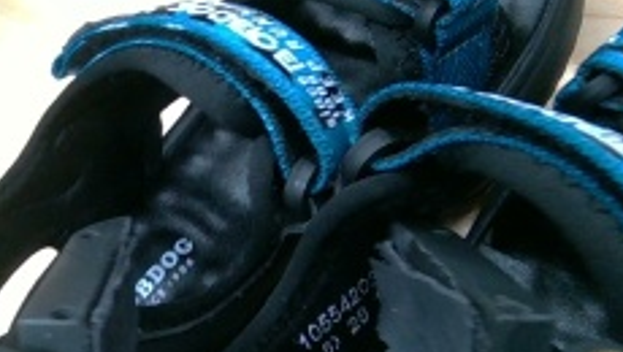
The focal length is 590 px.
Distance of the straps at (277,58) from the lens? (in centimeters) 11.8 cm
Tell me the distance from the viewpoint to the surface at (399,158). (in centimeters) 9.8 cm
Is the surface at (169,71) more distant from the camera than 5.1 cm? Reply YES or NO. YES
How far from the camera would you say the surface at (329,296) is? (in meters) 0.102 m
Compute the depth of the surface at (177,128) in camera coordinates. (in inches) 6.7 in
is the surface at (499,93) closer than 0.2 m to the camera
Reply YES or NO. YES
